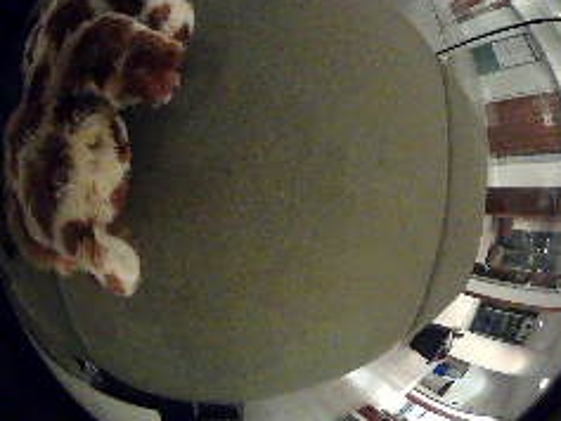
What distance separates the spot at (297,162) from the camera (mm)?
139 mm.
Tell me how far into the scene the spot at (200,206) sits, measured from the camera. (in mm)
119 mm.
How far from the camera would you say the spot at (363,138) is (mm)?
158 mm.
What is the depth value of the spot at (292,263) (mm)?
154 mm.
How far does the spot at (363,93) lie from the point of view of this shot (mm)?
149 mm.
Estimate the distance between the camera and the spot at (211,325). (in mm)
136 mm.
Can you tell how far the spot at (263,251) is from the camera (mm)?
143 mm.
